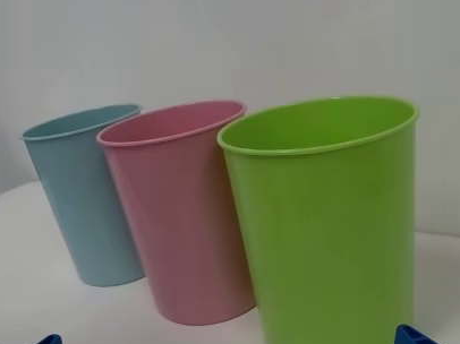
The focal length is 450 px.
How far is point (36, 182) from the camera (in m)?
1.188
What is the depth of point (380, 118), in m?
0.400
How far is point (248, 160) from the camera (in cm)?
32.8
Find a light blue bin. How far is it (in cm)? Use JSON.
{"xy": [77, 180], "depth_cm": 54.9}
